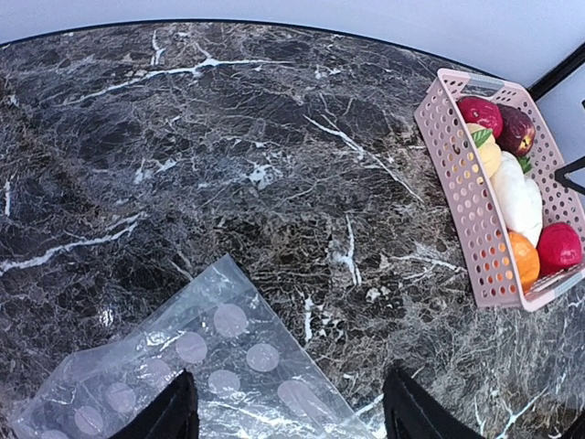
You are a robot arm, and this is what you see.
To push the red fruit at (478, 110) away from the gripper, which side of it should your hand go on, left or right, as seen from the camera? Answer: Left
Suppose the arm on whichever side of the frame is closer handles the red fruit at (478, 110). Is that the left-side arm? Answer: No
After the wrist spins the camera 180 degrees about its viewing axis, where does the pink basket at (473, 206) appear, right or left? Answer: Left
